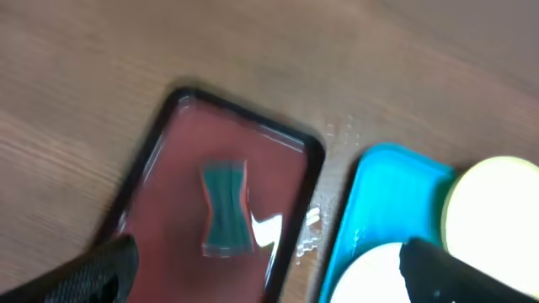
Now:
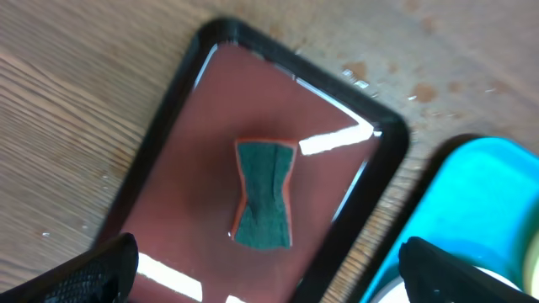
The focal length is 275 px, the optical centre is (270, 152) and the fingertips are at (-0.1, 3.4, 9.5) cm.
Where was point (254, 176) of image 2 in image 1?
[216, 190]
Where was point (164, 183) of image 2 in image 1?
[143, 211]
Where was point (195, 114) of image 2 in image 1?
[167, 155]
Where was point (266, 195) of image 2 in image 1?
[227, 203]
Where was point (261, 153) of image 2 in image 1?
[219, 170]
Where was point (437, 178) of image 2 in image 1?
[358, 178]
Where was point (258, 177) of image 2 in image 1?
[220, 190]
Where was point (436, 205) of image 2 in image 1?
[363, 199]
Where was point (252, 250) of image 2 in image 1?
[220, 258]
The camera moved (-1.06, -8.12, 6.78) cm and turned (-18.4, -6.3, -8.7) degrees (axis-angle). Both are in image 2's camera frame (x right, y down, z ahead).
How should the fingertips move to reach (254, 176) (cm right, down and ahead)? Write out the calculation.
Match in image 1: (216, 190)
Lens distortion: small
Corrected for the turn = (216, 190) rotated by (18.4, 6.3, 8.7) degrees = (248, 95)
Shift in y = 95 − 176 = -81 px
Pixels from centre = 95 − 152 = -57 px
Depth = (focal length × move down − pixels from centre × move ahead) ÷ shift = (275 × (-8.12) − (-57) × 6.78) ÷ (-81) = (-2233 − (-386.46)) ÷ (-81) = -1846.54 ÷ (-81) = 22.8 cm
Right of the camera = (x − centre x) × depth ÷ focal length = (254 − 270) × 22.8 ÷ 275 = -1.3 cm
Down from the camera = (y − centre y) × depth ÷ focal length = (176 − 152) × 22.8 ÷ 275 = 2.0 cm
From the fingertips = (right, down, depth) − fingertips = (-1.3, 2.0, 22.8) − (-0.1, 3.4, 9.5) = (-1.2, -1.4, 13.3) cm
Would closing now pinch that exact spot? no
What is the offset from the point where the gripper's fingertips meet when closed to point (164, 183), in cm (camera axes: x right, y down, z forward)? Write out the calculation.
Match in image 1: (143, 211)
Lens distortion: small
Corrected for the turn = (143, 211) rotated by (18.4, 6.3, 8.7) degrees = (178, 105)
Shift in y = 105 − 183 = -78 px
Pixels from centre = 105 − 152 = -47 px
Depth = (focal length × move down − pixels from centre × move ahead) ÷ shift = (275 × (-8.12) − (-47) × 6.78) ÷ (-78) = (-2233 − (-318.66)) ÷ (-78) = -1914.34 ÷ (-78) = 24.5 cm
Right of the camera = (x − centre x) × depth ÷ focal length = (164 − 270) × 24.5 ÷ 275 = -9.4 cm
Down from the camera = (y − centre y) × depth ÷ focal length = (183 − 152) × 24.5 ÷ 275 = 2.8 cm
From the fingertips = (right, down, depth) − fingertips = (-9.4, 2.8, 24.5) − (-0.1, 3.4, 9.5) = (-9.3, -0.6, 15.0) cm
Would closing now pinch that exact spot? no
